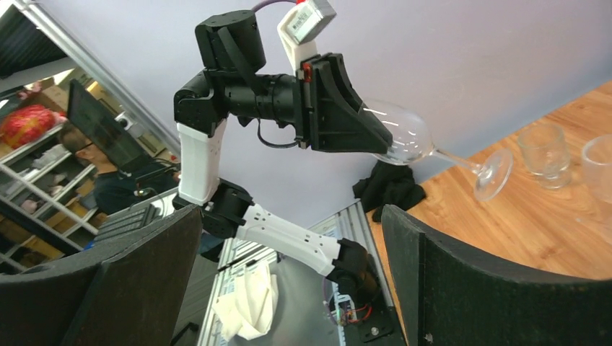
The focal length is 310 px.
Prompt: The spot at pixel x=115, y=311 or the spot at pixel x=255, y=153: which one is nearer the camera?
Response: The spot at pixel x=115, y=311.

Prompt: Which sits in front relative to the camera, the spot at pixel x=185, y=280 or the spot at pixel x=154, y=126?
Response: The spot at pixel x=185, y=280.

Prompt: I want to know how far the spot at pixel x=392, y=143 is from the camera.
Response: 0.352 metres.

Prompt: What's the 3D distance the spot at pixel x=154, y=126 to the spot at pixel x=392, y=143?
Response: 0.633 metres.

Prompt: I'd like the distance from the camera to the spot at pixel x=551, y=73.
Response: 0.738 metres.

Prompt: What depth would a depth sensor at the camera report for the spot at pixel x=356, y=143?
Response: 0.355 metres.

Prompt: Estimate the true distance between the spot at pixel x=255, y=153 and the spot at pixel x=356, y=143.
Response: 0.516 metres.

